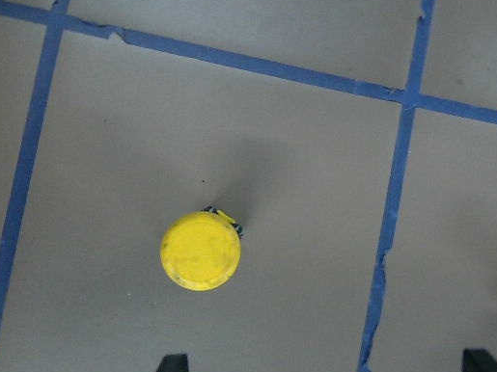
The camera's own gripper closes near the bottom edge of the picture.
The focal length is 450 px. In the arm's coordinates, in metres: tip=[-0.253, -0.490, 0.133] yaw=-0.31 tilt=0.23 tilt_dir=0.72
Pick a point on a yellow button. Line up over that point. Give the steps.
Yellow button: pixel (201, 245)
Going straight down, the gripper lands at: (283, 307)
Gap right in the picture ≈ -0.047 m
Gap up in the picture ≈ 0.042 m
Picture right, in the arm's axes = (cos(yaw), sin(yaw)) = (cos(-0.31), sin(-0.31)) = (0.952, -0.305)
Picture up, in the arm's axes = (-sin(yaw), cos(yaw)) = (0.305, 0.952)
Move = gap right * picture right + gap up * picture up = -0.047 * (0.952, -0.305) + 0.042 * (0.305, 0.952) = (-0.032, 0.054) m
Target = tip + move = (-0.253, -0.490) + (-0.032, 0.054) = (-0.285, -0.436) m
Length of the move = sqrt((-0.032)^2 + 0.054^2) = 0.063 m
Lined up before moving (within 0.02 m)? 0.063 >= 0.02, so no
